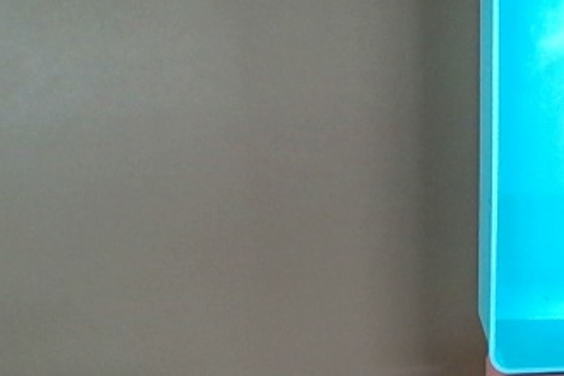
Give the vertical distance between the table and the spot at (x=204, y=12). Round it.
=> Approximately 0 centimetres.
